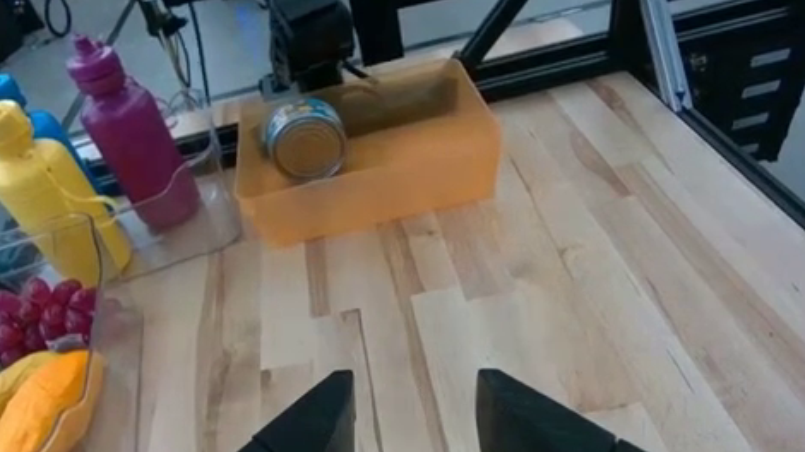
**From this photo, how wide is the purple bottle in centimeters? Tell me briefly.**
About 6.8 cm, judging by the image.

